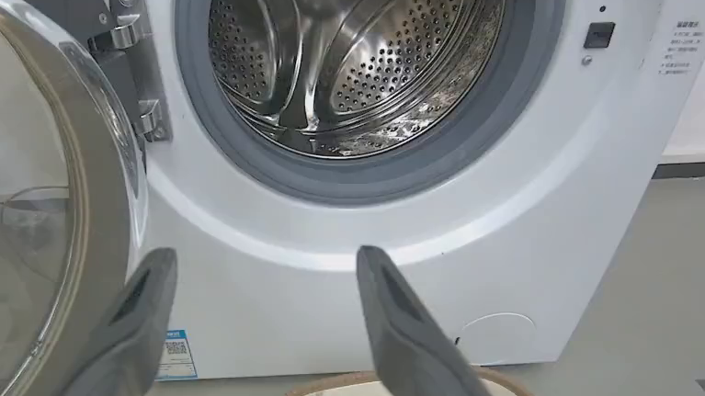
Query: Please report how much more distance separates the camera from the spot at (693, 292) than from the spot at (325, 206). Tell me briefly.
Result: Relative to the spot at (325, 206), the spot at (693, 292) is further back by 372 millimeters.
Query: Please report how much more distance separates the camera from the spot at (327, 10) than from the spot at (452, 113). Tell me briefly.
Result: Relative to the spot at (452, 113), the spot at (327, 10) is further back by 254 millimeters.
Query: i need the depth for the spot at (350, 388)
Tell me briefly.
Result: From where the picture was taken, the spot at (350, 388) is about 507 millimeters away.
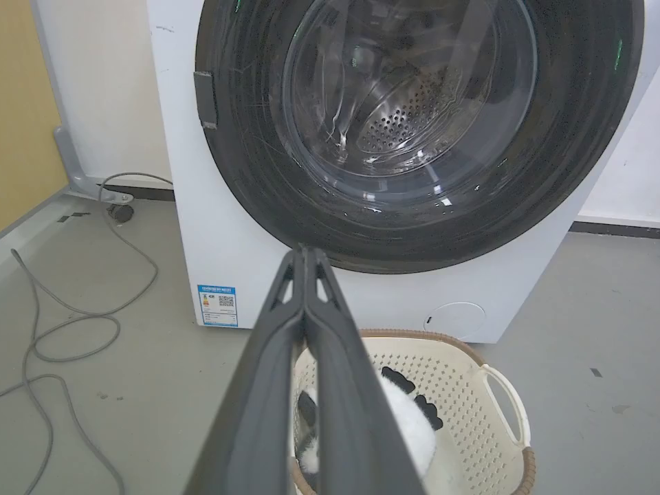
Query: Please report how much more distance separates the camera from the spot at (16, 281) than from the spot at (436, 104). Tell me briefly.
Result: Relative to the spot at (436, 104), the spot at (16, 281) is further back by 282 millimeters.
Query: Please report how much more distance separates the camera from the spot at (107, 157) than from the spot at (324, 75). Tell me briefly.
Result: Relative to the spot at (324, 75), the spot at (107, 157) is further back by 567 millimeters.
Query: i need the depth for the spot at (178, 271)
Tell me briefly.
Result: From where the picture was taken, the spot at (178, 271) is about 828 millimeters away.
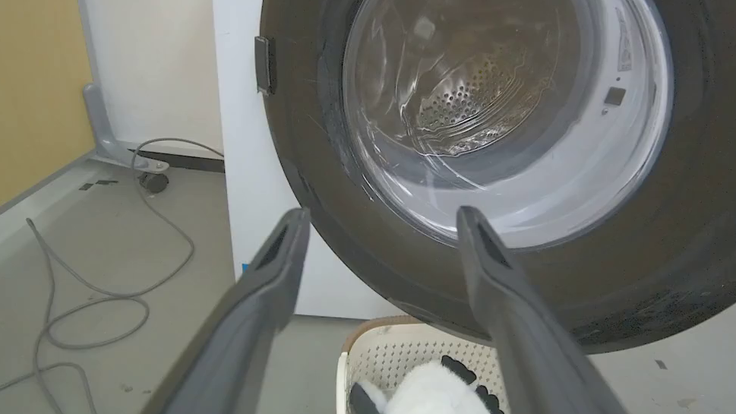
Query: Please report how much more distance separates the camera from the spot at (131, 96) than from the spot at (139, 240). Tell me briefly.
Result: Relative to the spot at (139, 240), the spot at (131, 96) is further back by 165 millimeters.
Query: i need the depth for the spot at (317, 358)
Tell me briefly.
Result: From where the picture was taken, the spot at (317, 358) is about 656 millimeters away.
